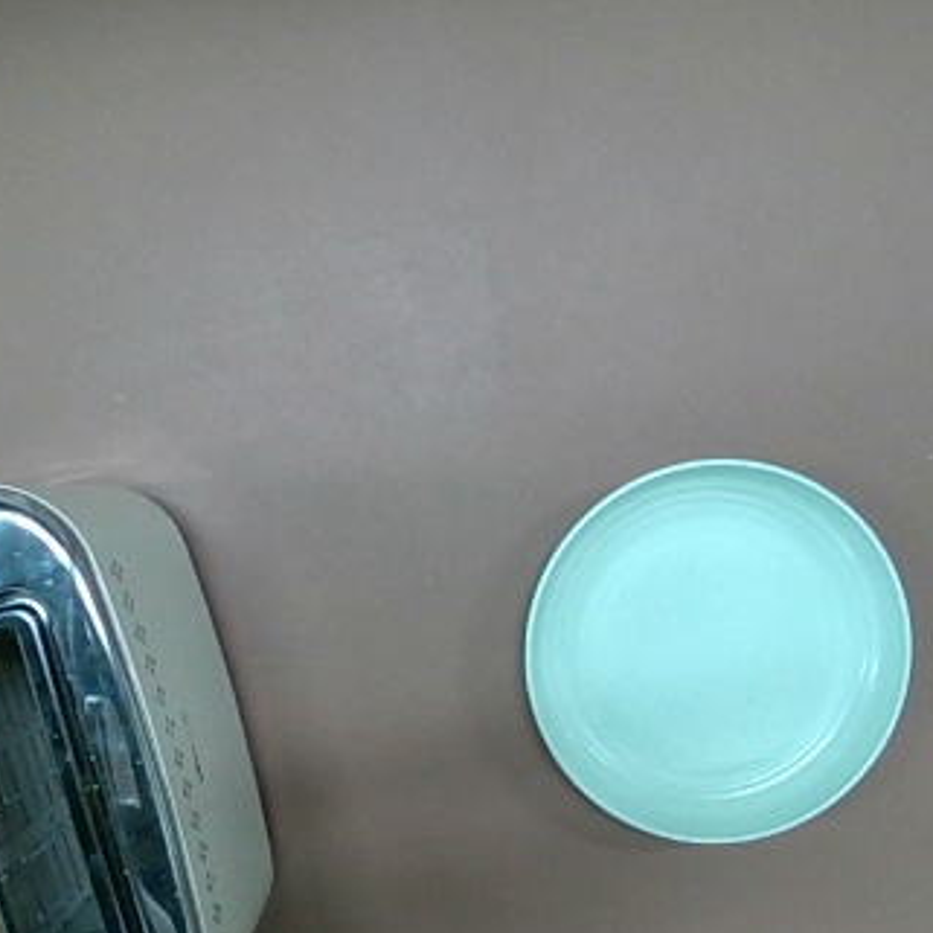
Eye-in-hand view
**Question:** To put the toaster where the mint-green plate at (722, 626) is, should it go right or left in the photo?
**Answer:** right

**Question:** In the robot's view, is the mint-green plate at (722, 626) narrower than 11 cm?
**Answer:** nope

